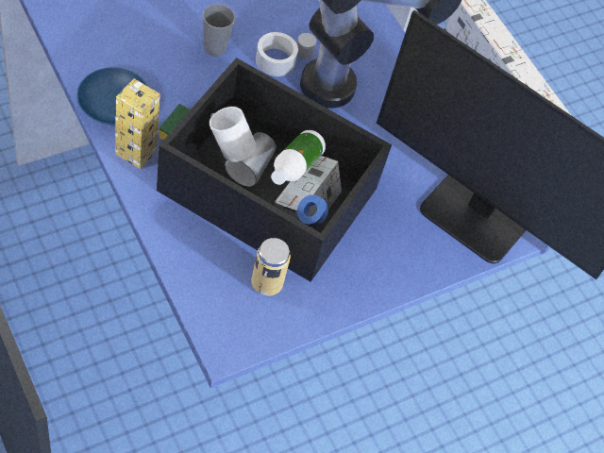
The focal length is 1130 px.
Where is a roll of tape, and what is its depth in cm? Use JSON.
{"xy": [280, 44], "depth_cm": 275.6}
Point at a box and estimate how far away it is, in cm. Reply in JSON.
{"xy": [137, 123], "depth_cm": 239.3}
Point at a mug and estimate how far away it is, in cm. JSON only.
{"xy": [232, 134], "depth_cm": 241.1}
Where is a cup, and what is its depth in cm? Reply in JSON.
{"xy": [253, 163], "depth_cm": 247.8}
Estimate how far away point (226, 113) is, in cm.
246.2
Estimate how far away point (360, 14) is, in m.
2.871
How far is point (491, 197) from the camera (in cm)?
250.1
